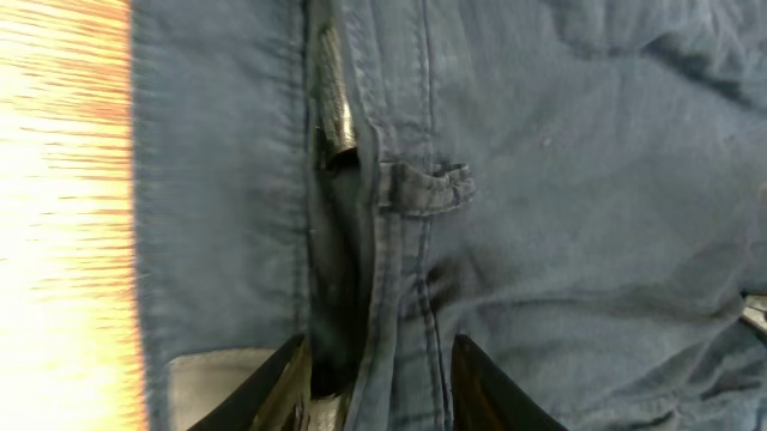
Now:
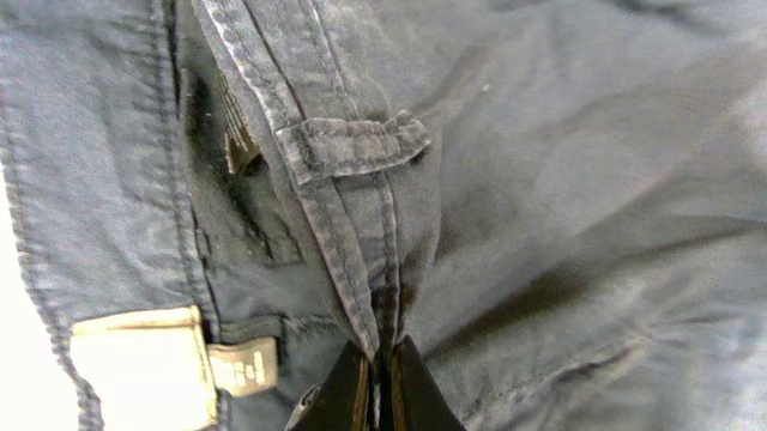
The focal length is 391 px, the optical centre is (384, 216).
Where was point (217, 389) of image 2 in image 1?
out of view
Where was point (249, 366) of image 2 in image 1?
out of view
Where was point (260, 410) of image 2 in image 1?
out of view
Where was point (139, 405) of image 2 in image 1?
out of view
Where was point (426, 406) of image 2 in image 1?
on the gripper
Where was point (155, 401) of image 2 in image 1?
out of view
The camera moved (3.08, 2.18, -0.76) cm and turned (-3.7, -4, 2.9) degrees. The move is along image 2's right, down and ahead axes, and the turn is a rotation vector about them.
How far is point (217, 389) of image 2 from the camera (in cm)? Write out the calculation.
Match in image 1: out of view, so can't triangulate
Depth ~ 12.5 cm
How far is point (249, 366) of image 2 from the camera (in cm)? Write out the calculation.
Match in image 1: out of view, so can't triangulate
Depth ~ 12.7 cm
